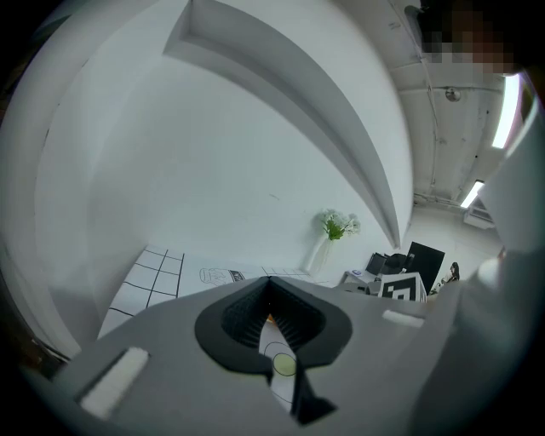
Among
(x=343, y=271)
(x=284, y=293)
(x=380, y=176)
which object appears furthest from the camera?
(x=343, y=271)

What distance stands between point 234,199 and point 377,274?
1.847 m

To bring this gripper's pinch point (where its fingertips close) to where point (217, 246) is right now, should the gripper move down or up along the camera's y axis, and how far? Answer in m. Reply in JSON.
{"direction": "down", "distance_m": 0.050}

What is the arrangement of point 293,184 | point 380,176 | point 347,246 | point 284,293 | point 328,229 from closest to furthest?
point 284,293, point 293,184, point 328,229, point 380,176, point 347,246

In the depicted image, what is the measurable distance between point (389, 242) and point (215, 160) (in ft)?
9.575

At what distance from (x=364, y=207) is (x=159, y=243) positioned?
1202 mm

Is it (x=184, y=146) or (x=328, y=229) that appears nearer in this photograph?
(x=184, y=146)

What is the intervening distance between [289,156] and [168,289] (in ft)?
1.754

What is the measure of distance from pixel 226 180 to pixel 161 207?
203 mm

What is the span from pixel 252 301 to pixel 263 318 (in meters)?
0.028

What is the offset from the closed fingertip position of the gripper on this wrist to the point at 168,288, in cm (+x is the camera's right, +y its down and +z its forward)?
(-22.3, 9.9, 9.6)

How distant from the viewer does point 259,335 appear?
0.258 feet

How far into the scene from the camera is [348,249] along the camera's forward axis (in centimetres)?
90.3

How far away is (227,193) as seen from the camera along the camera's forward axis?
382 millimetres

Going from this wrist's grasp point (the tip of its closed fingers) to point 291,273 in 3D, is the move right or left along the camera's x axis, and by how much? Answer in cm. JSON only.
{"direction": "right", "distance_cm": 8.7}

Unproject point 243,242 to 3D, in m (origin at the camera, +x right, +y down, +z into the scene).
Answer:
(-0.096, 0.095, 0.449)

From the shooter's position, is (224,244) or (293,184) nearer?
(224,244)

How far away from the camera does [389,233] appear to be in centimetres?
168.1

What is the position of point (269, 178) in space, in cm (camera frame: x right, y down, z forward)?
(-0.4, -13.0, 43.7)

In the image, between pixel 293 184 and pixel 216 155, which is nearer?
pixel 216 155

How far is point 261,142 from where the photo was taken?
389mm

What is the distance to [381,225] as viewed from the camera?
4.183 ft

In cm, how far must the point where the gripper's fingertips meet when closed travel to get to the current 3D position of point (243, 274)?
33.3

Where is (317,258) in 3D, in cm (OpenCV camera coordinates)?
(23.7, 21.9, 61.8)

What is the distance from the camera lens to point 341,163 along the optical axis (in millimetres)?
608

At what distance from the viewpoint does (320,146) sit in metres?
0.513

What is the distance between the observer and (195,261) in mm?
347
